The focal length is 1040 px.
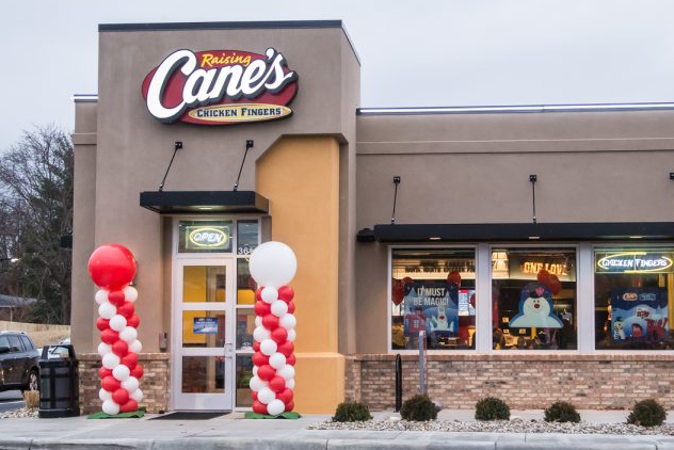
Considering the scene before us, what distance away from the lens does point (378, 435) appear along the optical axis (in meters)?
14.9

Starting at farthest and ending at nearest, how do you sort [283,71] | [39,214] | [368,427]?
[39,214]
[283,71]
[368,427]

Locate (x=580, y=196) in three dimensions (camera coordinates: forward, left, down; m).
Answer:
(19.85, -4.71, -0.55)

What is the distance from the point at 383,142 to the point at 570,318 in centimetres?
498

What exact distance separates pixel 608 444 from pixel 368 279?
7.32 metres

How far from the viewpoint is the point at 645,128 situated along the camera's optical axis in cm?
1979

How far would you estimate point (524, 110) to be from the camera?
20.2 meters

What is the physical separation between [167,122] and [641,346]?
981cm

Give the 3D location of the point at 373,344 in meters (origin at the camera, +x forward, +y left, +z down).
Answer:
(20.07, -0.71, 2.33)

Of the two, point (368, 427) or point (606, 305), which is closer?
point (368, 427)

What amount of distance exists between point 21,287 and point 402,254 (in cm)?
5342

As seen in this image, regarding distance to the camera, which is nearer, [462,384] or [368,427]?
[368,427]

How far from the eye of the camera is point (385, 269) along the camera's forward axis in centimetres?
2018

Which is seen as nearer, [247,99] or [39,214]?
[247,99]

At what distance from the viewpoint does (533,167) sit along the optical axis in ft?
65.7

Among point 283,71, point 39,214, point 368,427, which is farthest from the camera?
point 39,214

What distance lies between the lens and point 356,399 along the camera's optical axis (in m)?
19.7

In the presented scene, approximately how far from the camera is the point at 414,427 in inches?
620

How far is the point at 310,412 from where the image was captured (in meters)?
18.3

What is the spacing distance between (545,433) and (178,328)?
7.31 m

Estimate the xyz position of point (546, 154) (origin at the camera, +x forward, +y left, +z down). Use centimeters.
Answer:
(2000, -407, -138)

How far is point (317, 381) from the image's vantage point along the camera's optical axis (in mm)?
18384

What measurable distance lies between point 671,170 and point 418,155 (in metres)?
4.88
